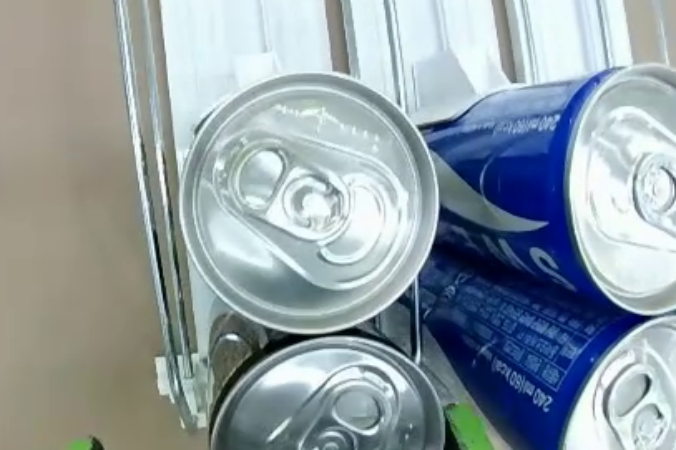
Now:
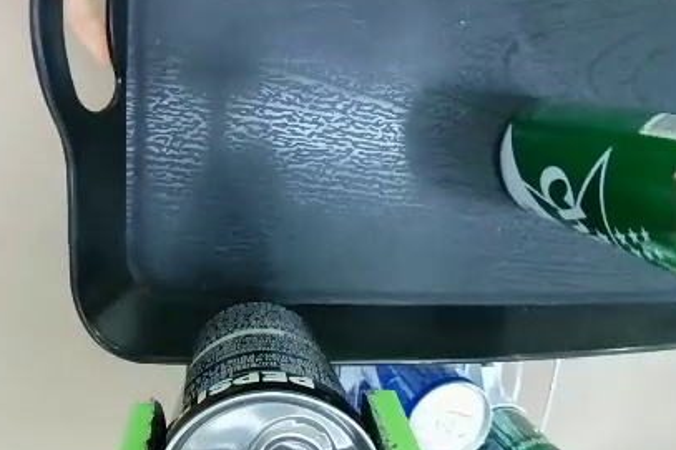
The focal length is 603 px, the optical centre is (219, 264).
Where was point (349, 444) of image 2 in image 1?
moved
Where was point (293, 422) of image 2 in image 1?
moved
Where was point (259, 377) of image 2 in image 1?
moved
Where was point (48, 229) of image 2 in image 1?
out of view
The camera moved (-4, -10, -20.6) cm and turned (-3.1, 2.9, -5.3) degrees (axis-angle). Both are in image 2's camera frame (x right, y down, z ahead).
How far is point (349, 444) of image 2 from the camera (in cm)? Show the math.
Match in image 1: it moved, so can't triangulate
Depth ≈ 12.6 cm
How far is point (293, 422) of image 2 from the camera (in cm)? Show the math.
Match in image 1: it moved, so can't triangulate
Depth ≈ 12.8 cm
